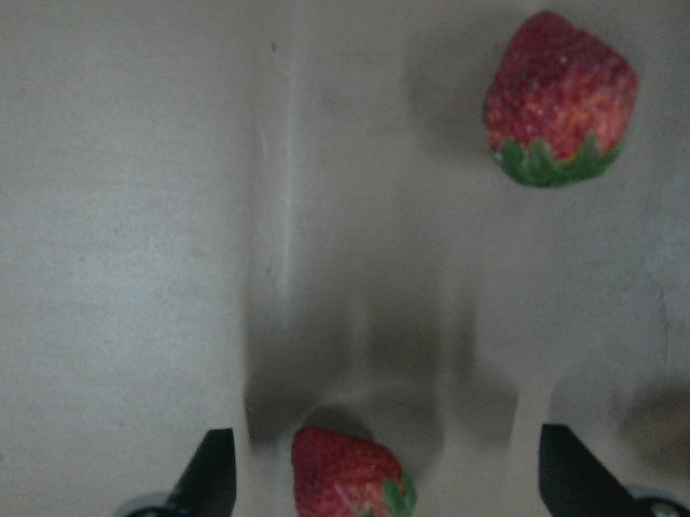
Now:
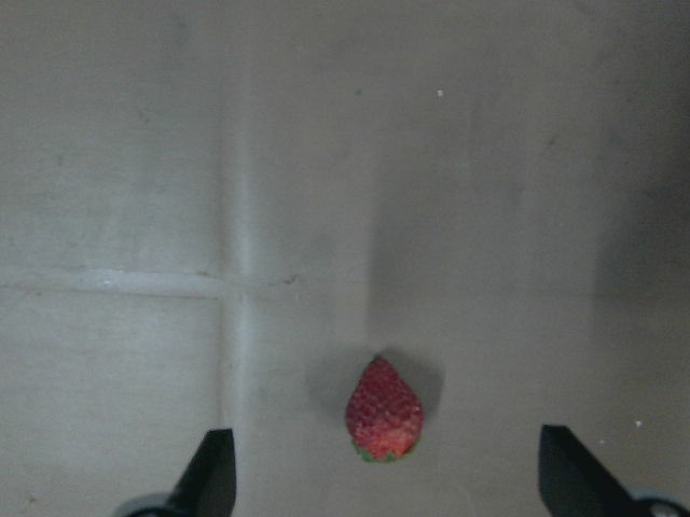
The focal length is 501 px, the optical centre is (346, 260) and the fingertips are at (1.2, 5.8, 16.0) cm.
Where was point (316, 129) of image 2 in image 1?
out of view
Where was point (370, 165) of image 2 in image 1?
out of view
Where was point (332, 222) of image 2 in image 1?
out of view
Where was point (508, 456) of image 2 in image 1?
out of view
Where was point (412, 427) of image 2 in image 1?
[628, 89]
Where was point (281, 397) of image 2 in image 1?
[362, 106]
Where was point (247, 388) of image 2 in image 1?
[307, 85]
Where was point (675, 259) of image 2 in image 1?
out of view
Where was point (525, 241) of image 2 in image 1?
out of view
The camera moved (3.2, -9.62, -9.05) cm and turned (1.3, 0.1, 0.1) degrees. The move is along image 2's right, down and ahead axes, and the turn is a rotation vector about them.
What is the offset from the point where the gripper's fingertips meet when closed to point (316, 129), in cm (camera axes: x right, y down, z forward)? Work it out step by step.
Match in image 1: out of view, so can't triangulate
Depth ≈ 19.3 cm
Right of the camera = (x − centre x) × depth ÷ focal length = (316 − 346) × 19.3 ÷ 501 = -1.2 cm
Down from the camera = (y − centre y) × depth ÷ focal length = (129 − 260) × 19.3 ÷ 501 = -5.0 cm
From the fingertips = (right, down, depth) − fingertips = (-1.2, -5.0, 19.3) − (1.2, 5.8, 16.0) = (-2.4, -10.8, 3.3) cm
Between the fingers? no
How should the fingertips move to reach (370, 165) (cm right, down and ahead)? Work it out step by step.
Match in image 1: out of view, so can't triangulate
Depth ≈ 19.5 cm
Right of the camera = (x − centre x) × depth ÷ focal length = (370 − 346) × 19.5 ÷ 501 = 0.9 cm
Down from the camera = (y − centre y) × depth ÷ focal length = (165 − 260) × 19.5 ÷ 501 = -3.7 cm
From the fingertips = (right, down, depth) − fingertips = (0.9, -3.7, 19.5) − (1.2, 5.8, 16.0) = (-0.3, -9.5, 3.5) cm
Between the fingers? no
